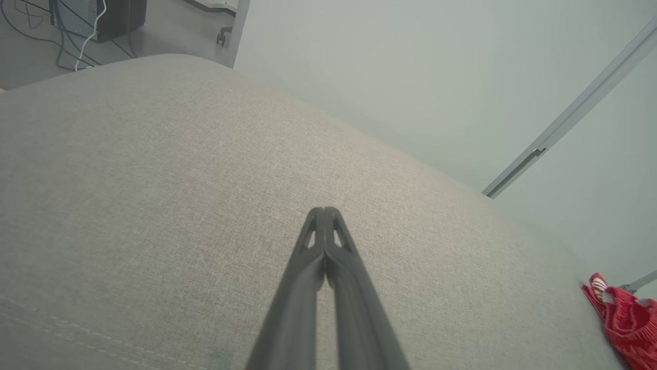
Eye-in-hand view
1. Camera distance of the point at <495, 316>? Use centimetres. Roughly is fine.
about 26 cm
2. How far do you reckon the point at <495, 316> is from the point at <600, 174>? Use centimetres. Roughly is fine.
about 94 cm
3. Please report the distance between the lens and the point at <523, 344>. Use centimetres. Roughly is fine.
about 26 cm
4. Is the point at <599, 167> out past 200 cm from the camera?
no
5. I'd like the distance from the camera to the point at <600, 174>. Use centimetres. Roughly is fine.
about 80 cm
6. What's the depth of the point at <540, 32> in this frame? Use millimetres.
about 622 mm
